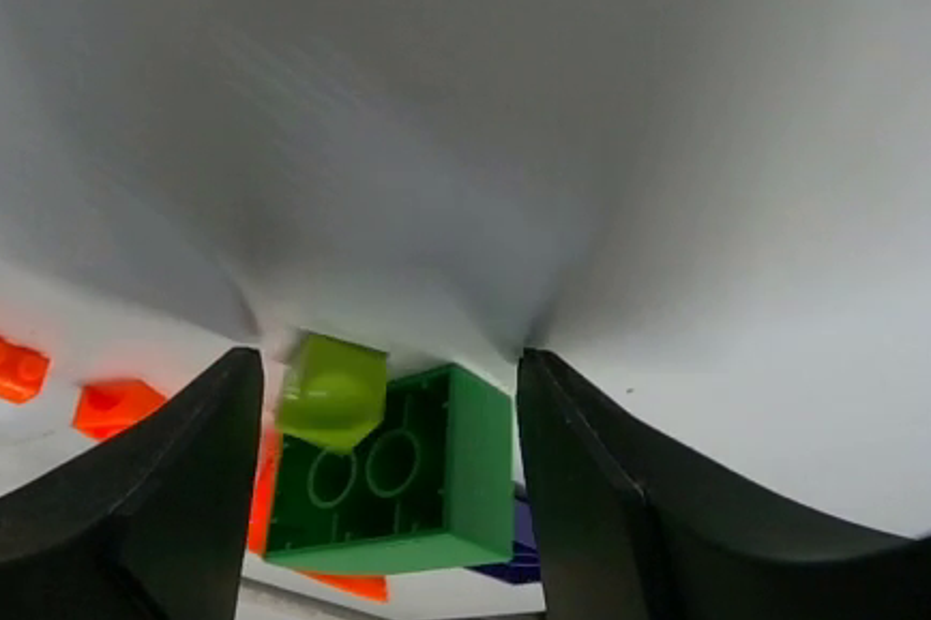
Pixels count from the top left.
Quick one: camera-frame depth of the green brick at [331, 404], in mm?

147 mm from the camera.

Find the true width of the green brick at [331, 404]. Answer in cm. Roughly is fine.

I'd estimate 2 cm.

